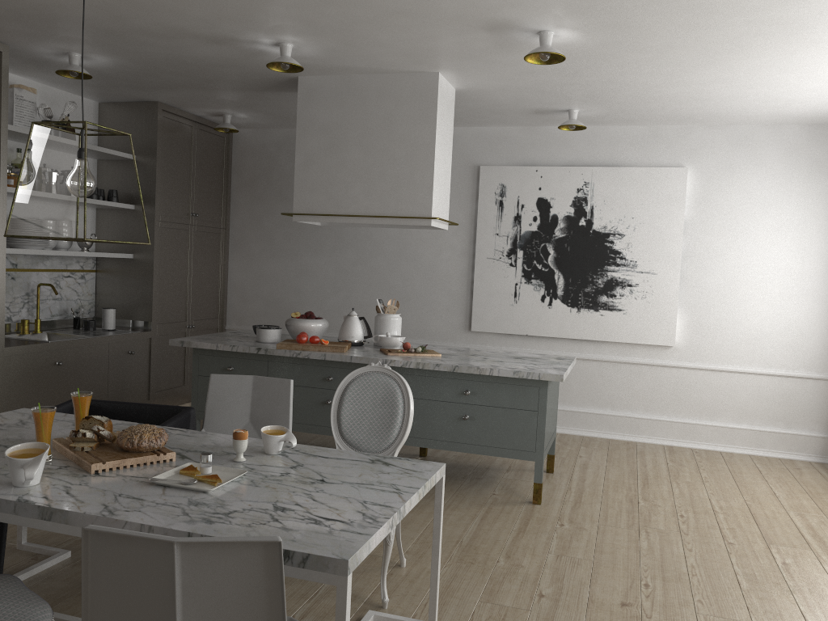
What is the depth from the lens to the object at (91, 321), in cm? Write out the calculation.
Edges: (73, 319), (116, 321)
Physical span across the view ≈ 31.1 cm
Span in the image = √((116 − 73)² + (321 − 319)²) = 43 px
Focal length ≈ 720 px
Depth = focal length × physical span / span in the image = 720 × 31.1 / 43 = 520.7 cm
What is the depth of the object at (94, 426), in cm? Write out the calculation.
Edges: (79, 423), (115, 435)
Physical span across the view ≈ 12.6 cm
Span in the image = √((115 − 79)² + (435 − 423)²) = 38 px
Depth = focal length × physical span / span in the image = 720 × 12.6 / 38 = 238.7 cm
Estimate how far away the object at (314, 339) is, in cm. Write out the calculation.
Edges: (295, 339), (328, 340)
Physical span across the view ≈ 19.6 cm
Span in the image = √((328 − 295)² + (340 − 339)²) = 33 px
Depth = focal length × physical span / span in the image = 720 × 19.6 / 33 = 427.6 cm
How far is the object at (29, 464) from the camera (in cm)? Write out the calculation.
Edges: (27, 441), (27, 486)
Physical span across the view ≈ 12.3 cm
Span in the image = 486 − 441 = 45 px
Depth = focal length × physical span / span in the image = 720 × 12.3 / 45 = 196.8 cm
